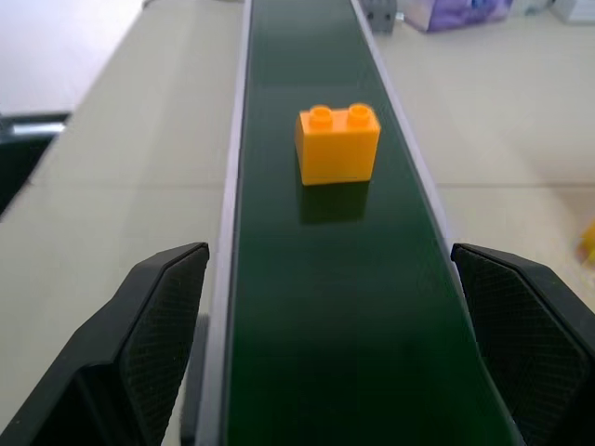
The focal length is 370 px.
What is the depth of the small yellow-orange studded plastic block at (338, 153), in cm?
15.0
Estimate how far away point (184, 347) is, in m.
0.08
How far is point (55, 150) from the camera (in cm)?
29.0
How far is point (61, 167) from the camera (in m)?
0.28
